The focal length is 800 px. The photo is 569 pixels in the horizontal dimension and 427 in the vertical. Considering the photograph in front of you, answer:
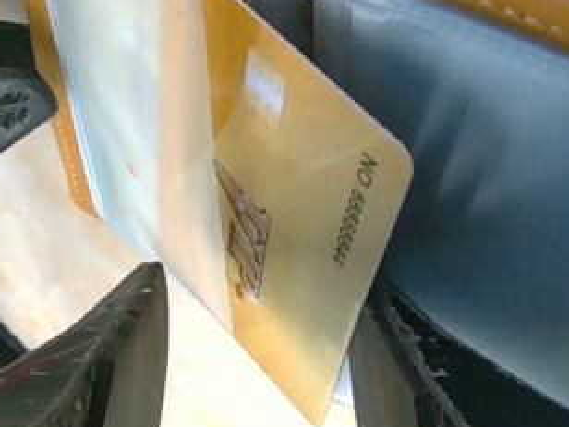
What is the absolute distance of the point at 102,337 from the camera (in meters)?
0.102

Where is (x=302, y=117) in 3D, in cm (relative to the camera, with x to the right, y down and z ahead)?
(0.2, -1.4, 11.4)

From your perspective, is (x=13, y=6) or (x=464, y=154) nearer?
(x=464, y=154)

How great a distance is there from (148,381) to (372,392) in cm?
3.2

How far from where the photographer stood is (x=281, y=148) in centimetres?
12.0

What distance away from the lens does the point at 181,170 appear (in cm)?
15.0

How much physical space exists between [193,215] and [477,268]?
6.1cm

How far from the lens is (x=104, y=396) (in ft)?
0.286

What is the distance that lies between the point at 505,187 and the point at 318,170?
27mm

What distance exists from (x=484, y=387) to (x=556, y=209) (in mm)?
26

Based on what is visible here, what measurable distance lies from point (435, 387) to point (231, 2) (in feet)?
0.197

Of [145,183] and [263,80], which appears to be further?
[145,183]

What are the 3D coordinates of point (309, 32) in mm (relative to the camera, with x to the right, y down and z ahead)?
(4, -28, 120)

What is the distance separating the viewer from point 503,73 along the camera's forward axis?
0.097 m

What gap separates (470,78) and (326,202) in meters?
0.029

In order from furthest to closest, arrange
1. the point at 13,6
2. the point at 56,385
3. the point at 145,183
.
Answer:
the point at 13,6
the point at 145,183
the point at 56,385

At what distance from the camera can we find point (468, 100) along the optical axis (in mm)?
103

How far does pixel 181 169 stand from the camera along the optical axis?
0.491 ft

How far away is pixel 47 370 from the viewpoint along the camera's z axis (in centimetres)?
9.3

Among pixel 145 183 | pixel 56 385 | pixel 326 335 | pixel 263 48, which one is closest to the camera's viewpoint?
pixel 56 385

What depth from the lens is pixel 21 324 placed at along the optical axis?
35.1 centimetres

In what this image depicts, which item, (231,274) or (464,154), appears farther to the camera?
(231,274)

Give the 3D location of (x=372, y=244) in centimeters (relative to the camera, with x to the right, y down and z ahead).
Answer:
(1.2, 0.4, 11.4)
